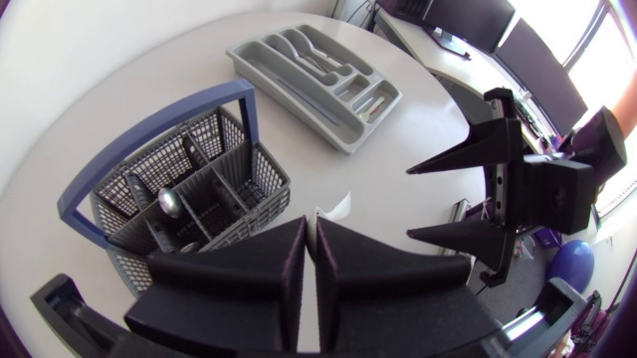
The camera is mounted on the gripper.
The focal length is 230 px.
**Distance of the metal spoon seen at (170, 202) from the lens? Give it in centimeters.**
That's 19.7 centimeters.

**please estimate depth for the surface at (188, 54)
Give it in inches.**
The camera is 19.6 inches from the surface at (188, 54).

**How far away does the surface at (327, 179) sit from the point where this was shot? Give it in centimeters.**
39.7 centimeters from the camera.

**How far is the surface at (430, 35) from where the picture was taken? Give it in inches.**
Around 40.4 inches.

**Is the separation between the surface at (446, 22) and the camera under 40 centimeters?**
nope

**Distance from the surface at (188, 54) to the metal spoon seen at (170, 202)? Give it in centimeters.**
I'd say 48.6 centimeters.

